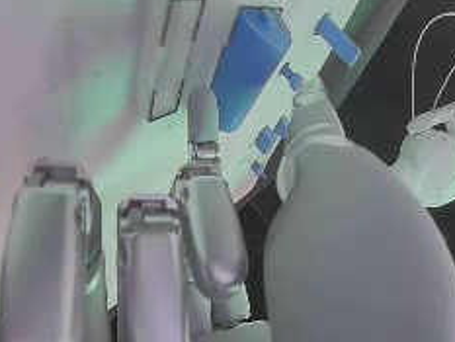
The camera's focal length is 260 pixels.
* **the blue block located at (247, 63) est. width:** 1.0 inches
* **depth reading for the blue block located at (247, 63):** 4.9 inches
